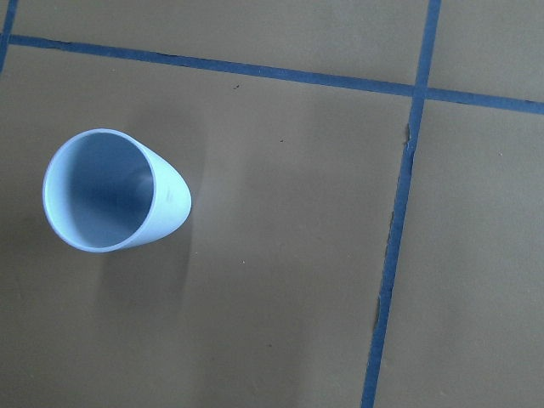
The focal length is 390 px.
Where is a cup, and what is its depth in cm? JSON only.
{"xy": [110, 192], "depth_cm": 32.9}
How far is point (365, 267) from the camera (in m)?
0.33
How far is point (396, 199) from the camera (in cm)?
33.2
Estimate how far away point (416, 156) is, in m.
0.33
